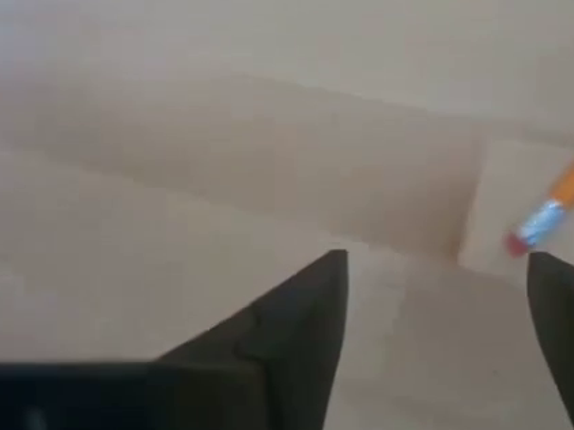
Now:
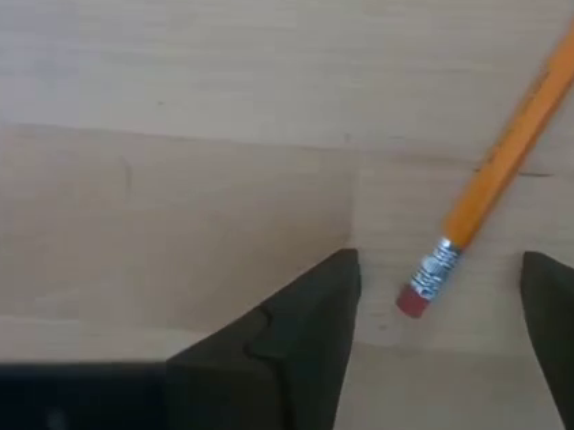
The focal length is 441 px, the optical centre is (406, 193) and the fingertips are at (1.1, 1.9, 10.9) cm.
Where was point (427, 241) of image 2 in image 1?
[537, 200]
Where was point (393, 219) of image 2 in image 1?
[511, 181]
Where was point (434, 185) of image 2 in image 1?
[550, 160]
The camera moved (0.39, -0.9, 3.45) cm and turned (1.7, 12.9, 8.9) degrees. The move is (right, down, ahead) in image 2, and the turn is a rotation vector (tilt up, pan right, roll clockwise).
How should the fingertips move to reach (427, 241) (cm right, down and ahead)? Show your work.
In image 1: (537, 200)
Lens distortion: small
With the camera's turn undone = (537, 200) rotated by (-1.7, -12.9, -8.9) degrees = (435, 201)
Shift in y = 201 - 241 = -40 px
Pixels from centre = 201 - 193 = 8 px
Depth = (focal length * move down - pixels from centre * move ahead) / shift = (441 * (-0.9) - 8 * 3.45) / (-40) = (-396.9 - 27.6) / (-40) = -424.5 / (-40) = 10.6 cm
Right of the camera = (x - centre x) * depth / focal length = (427 - 406) * 10.6 / 441 = 0.5 cm
Down from the camera = (y - centre y) * depth / focal length = (241 - 193) * 10.6 / 441 = 1.2 cm
Offset = (right, down, depth) - fingertips = (0.5, 1.2, 10.6) - (1.1, 1.9, 10.9) = (-0.6, -0.7, -0.3) cm
Between the fingers? yes
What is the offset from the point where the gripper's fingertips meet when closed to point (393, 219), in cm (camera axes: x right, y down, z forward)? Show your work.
In image 1: (511, 181)
Lens distortion: small
With the camera's turn undone = (511, 181) rotated by (-1.7, -12.9, -8.9) degrees = (408, 186)
Shift in y = 186 - 219 = -33 px
Pixels from centre = 186 - 193 = -7 px
Depth = (focal length * move down - pixels from centre * move ahead) / shift = (441 * (-0.9) - (-7) * 3.45) / (-33) = (-396.9 - (-24.15)) / (-33) = -372.75 / (-33) = 11.3 cm
Right of the camera = (x - centre x) * depth / focal length = (393 - 406) * 11.3 / 441 = -0.3 cm
Down from the camera = (y - centre y) * depth / focal length = (219 - 193) * 11.3 / 441 = 0.7 cm
Offset = (right, down, depth) - fingertips = (-0.3, 0.7, 11.3) - (1.1, 1.9, 10.9) = (-1.4, -1.2, 0.4) cm
Between the fingers? maybe
